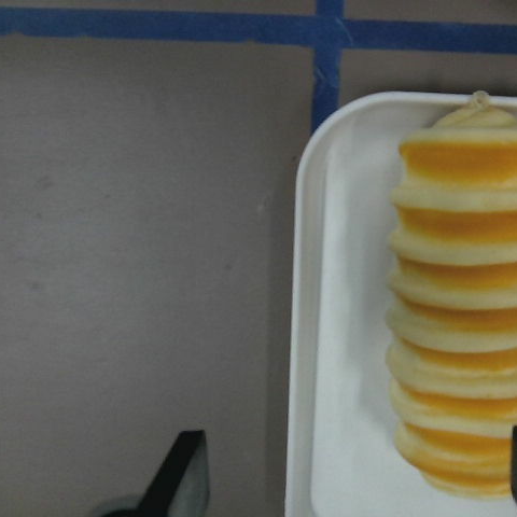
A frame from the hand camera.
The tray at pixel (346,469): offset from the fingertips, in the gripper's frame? right: 1 mm, down: 50 mm and forward: 71 mm
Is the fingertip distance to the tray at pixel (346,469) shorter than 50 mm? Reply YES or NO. NO
